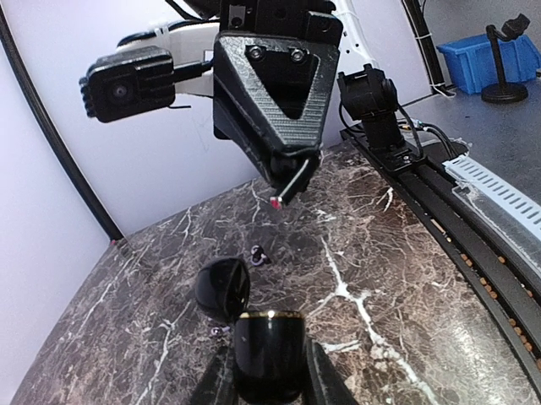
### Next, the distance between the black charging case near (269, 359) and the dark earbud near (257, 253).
Approx. 31.4 centimetres.

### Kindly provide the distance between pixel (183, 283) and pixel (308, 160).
Approx. 37.2 centimetres.

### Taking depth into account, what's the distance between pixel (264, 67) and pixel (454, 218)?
Approx. 26.9 centimetres.

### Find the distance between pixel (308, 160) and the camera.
Approx. 10.3 centimetres.

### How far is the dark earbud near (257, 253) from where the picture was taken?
Approx. 38.3 centimetres.

